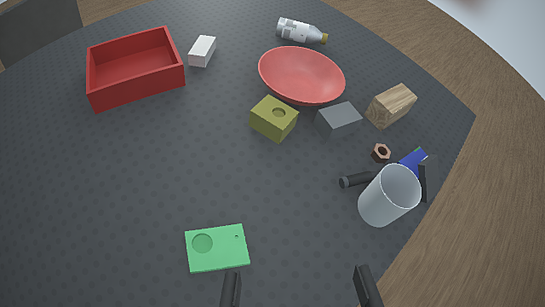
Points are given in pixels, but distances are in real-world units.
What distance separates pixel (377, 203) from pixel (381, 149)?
0.153 metres
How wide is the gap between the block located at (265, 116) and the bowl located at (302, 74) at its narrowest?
0.009 metres
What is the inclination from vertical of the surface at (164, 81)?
0 degrees
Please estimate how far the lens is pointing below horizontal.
55 degrees
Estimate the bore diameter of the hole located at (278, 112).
0.023 metres
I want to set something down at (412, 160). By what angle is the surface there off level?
0 degrees
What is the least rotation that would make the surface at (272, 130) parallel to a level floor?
89 degrees
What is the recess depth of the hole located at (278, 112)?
0.007 metres
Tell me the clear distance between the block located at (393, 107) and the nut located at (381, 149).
0.047 metres
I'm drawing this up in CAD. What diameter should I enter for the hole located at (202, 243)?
0.028 metres
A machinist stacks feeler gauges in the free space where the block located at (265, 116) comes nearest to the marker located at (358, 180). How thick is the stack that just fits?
0.116 metres
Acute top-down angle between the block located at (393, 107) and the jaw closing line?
35 degrees
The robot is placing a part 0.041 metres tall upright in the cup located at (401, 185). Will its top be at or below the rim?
Yep
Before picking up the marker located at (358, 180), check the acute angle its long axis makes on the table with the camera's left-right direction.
17 degrees
